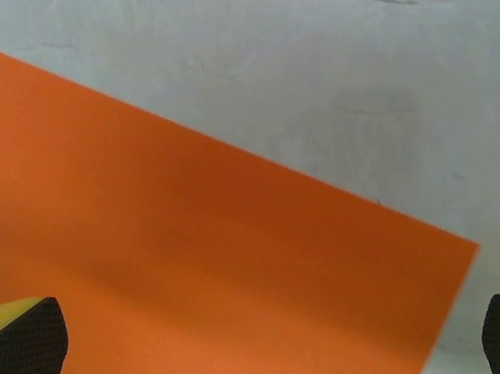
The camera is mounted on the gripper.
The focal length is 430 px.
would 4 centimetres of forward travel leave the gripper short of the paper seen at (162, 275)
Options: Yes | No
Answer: No
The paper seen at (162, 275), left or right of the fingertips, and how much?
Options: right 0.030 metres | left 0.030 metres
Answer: left 0.030 metres
